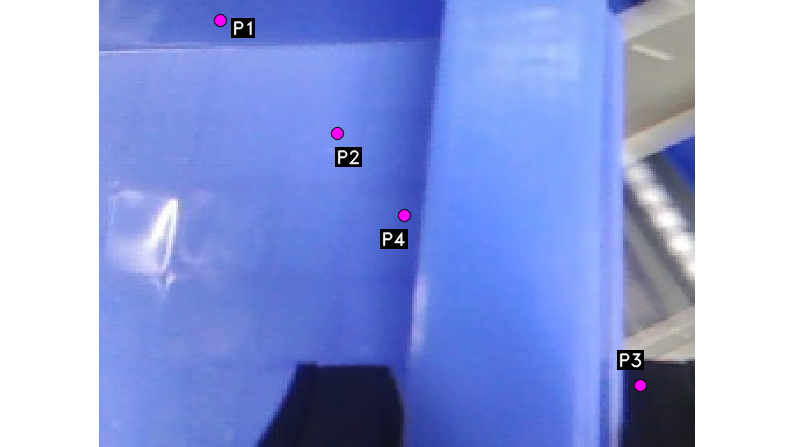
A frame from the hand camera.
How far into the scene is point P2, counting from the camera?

About 301mm.

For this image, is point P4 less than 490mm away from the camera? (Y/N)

Y

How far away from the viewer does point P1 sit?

Point P1 sits about 311mm away.

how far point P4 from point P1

It's about 97mm.

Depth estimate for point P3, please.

The depth is 99mm.

